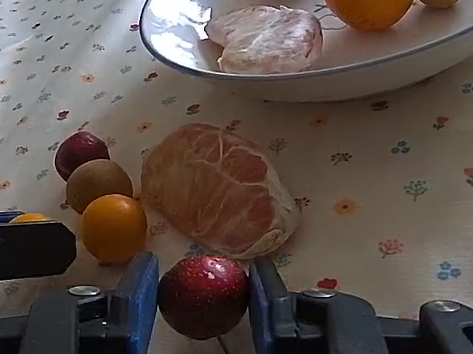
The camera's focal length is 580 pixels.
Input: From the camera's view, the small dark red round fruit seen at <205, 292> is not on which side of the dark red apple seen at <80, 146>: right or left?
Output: left
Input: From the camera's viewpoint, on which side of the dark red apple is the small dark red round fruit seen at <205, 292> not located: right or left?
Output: left
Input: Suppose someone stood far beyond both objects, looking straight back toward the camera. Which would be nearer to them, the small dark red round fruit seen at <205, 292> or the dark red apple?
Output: the dark red apple
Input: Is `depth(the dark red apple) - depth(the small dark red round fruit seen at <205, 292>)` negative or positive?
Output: positive
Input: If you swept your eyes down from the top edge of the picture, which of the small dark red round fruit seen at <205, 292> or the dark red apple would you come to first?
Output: the dark red apple
